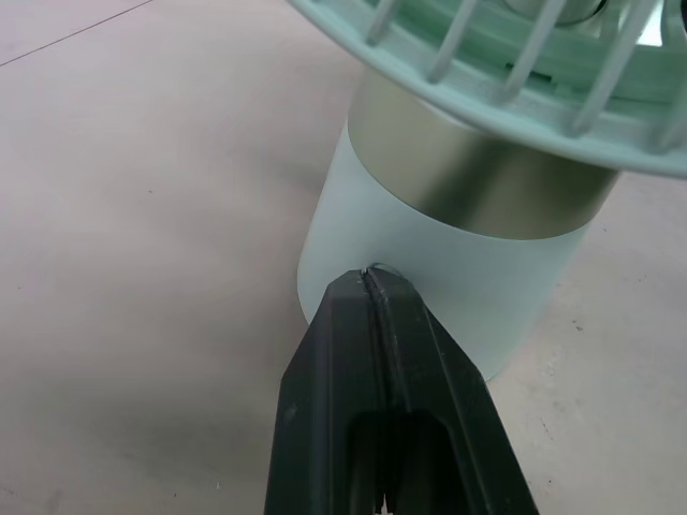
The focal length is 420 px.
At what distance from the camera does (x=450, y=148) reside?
81 mm

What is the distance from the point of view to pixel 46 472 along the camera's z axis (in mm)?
98

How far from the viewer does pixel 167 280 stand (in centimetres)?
13.5

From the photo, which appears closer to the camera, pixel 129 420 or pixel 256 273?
pixel 129 420

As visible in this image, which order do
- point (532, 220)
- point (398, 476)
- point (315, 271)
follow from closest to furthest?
point (398, 476), point (532, 220), point (315, 271)

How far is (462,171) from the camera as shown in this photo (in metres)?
0.08

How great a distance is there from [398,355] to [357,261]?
45mm

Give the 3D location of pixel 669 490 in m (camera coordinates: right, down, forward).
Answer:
(0.092, 0.067, 0.118)

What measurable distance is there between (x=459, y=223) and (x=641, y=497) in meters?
0.10

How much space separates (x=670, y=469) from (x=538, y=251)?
0.09m

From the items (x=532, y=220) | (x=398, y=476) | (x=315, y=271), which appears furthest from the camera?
(x=315, y=271)

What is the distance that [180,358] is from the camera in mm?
119

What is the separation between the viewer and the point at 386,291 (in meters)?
0.09

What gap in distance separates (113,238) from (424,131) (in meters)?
0.11

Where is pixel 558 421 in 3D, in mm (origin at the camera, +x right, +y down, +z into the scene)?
(65, 51, 127)

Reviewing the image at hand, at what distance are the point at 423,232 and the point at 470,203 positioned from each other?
1.2cm

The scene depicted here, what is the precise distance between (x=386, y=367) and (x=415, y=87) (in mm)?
40

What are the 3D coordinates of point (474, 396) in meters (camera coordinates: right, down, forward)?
(0.019, 0.021, 0.061)

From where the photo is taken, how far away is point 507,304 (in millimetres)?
104

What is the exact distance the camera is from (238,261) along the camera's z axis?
14.5cm

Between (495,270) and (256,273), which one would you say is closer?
(495,270)

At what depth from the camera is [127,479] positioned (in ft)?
0.33

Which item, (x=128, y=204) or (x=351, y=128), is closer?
(x=351, y=128)
